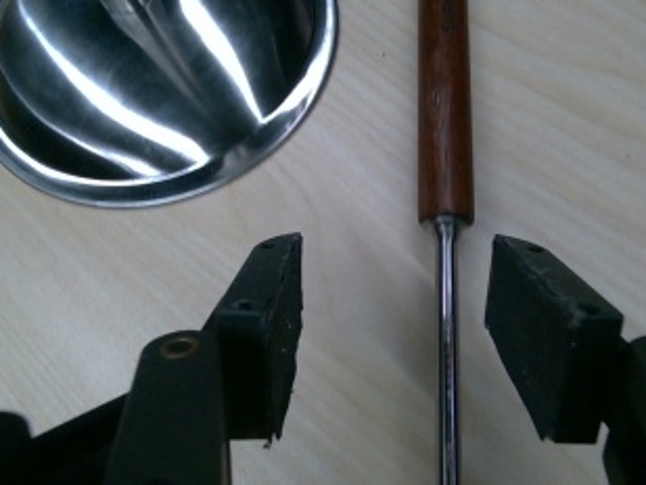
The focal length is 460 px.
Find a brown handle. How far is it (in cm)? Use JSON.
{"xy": [444, 93], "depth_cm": 15.0}
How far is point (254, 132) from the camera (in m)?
0.166
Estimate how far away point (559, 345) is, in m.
0.072
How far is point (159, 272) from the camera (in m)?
0.157
